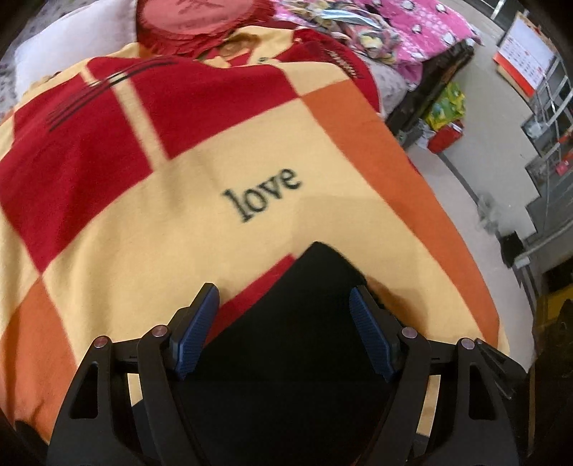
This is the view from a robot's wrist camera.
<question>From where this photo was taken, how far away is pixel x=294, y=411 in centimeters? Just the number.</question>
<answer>9.2</answer>
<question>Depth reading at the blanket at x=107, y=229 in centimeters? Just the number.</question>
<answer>11.0</answer>
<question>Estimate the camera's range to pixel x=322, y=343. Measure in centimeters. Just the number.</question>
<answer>12.0</answer>
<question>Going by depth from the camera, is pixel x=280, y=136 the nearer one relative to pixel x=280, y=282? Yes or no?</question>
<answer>no</answer>
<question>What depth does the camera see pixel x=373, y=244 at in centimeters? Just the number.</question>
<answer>15.8</answer>
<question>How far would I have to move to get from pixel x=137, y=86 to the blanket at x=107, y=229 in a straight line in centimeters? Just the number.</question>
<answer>10.1</answer>
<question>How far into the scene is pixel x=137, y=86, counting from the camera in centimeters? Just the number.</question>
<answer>10.3</answer>
